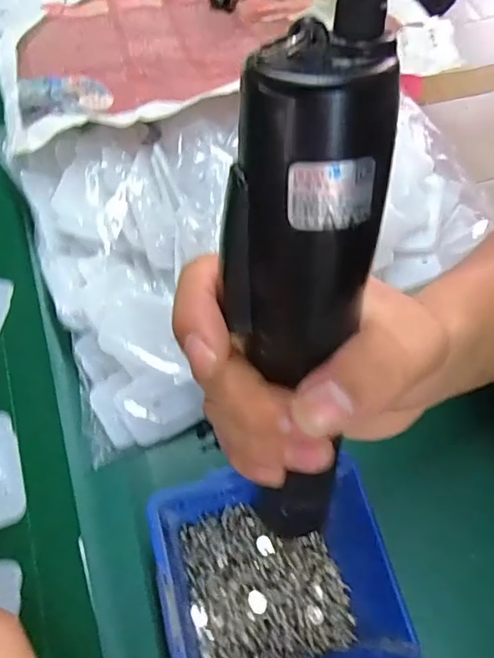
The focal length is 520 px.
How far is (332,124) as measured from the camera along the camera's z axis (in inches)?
4.46

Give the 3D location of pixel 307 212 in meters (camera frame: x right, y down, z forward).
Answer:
(0.014, -0.028, 0.124)

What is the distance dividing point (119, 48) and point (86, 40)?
0.04 meters

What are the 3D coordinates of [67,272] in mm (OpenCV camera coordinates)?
(-119, -38, 337)

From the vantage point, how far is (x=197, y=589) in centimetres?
30.3

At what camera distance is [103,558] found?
1.080 feet

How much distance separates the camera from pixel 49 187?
0.38m

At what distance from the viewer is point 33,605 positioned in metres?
0.32

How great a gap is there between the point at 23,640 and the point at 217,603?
113mm

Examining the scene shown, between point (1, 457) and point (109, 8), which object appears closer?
point (1, 457)

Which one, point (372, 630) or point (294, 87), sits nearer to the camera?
point (294, 87)

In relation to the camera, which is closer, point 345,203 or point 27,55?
point 345,203

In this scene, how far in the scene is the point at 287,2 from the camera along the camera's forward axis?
1.741ft

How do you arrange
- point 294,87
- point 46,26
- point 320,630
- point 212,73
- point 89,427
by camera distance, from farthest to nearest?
point 46,26, point 212,73, point 89,427, point 320,630, point 294,87

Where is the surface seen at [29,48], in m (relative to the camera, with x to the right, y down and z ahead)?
(-0.205, -0.264, 0.473)

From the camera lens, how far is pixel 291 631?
29.4 cm

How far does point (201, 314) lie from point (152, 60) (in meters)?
0.40

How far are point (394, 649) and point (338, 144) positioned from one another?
0.890 feet

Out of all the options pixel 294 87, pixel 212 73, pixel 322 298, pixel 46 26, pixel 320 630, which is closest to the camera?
pixel 294 87

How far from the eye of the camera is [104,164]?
37.4 centimetres

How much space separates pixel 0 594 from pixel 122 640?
0.250 ft

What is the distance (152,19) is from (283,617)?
1.696 feet

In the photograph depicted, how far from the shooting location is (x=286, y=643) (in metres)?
0.29
